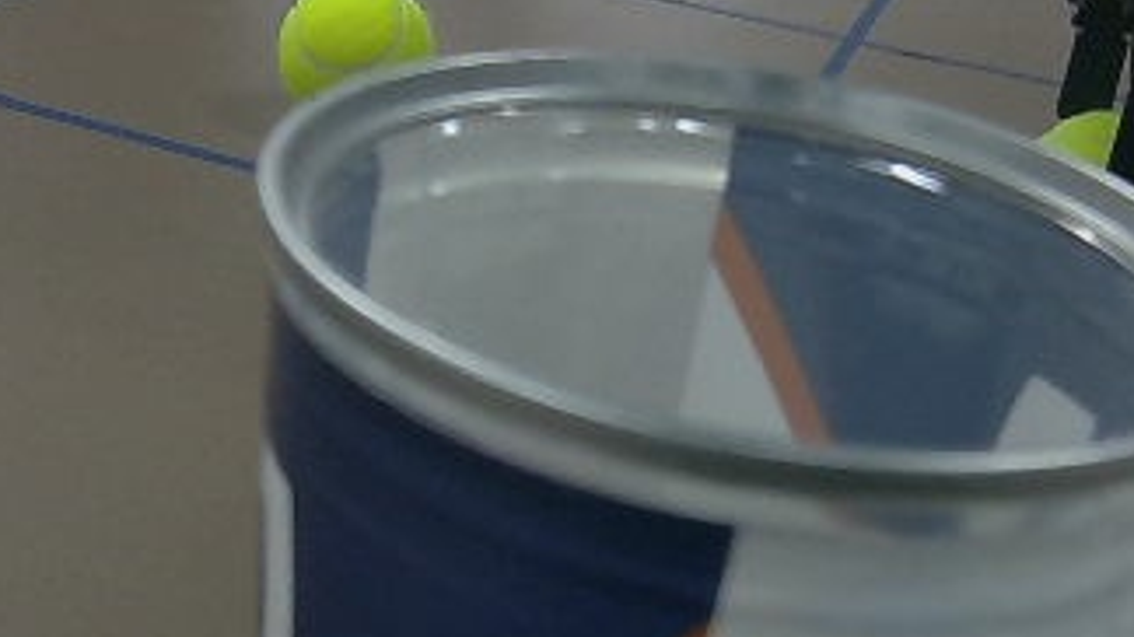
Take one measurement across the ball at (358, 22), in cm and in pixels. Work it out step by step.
True span ≈ 6.5 cm
Endpoints: (279, 49), (418, 3)
Apparent span = sqrt((418 - 279)^2 + (49 - 3)^2) = 146 px
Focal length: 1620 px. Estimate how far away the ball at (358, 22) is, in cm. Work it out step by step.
Depth = focal length * true span / apparent span = 1620 * 6.5 / 146 = 72.1 cm
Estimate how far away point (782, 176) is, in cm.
15.7
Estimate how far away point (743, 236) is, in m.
0.160
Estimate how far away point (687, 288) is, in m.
0.163
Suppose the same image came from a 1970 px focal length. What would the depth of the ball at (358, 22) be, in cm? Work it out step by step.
Depth = focal length * true span / apparent span = 1970 * 6.5 / 146 = 87.7 cm
